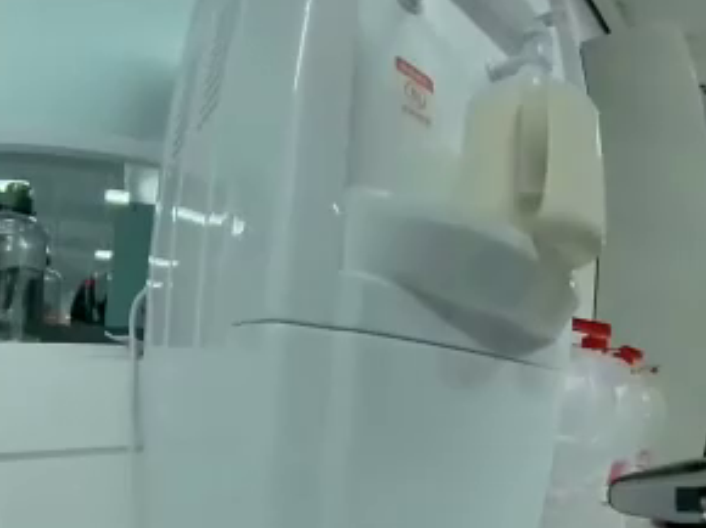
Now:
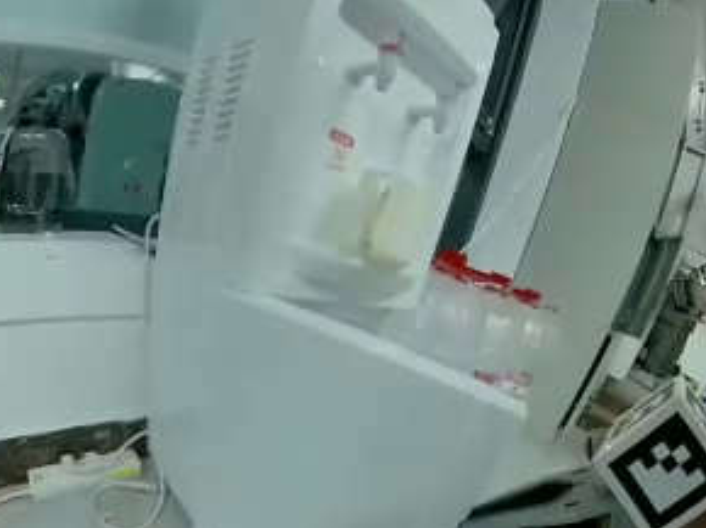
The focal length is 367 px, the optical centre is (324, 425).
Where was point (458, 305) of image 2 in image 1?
[586, 374]
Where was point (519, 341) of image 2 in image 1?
[635, 413]
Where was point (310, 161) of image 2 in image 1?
[375, 101]
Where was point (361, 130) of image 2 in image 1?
[436, 70]
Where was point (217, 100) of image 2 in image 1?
[205, 81]
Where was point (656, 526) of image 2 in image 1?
moved
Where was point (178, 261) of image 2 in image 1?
[165, 341]
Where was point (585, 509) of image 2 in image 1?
moved
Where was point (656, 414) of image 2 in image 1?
moved
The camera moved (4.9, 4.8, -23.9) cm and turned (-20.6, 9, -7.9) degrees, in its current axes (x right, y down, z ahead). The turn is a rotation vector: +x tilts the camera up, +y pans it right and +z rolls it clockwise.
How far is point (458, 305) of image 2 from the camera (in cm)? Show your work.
Same point in image 1: (586, 374)
Lens distortion: too large to triangulate
Estimated depth ~ 73.8 cm
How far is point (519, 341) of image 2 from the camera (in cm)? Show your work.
Same point in image 1: (635, 413)
Lens distortion: too large to triangulate
Estimated depth ~ 105.2 cm
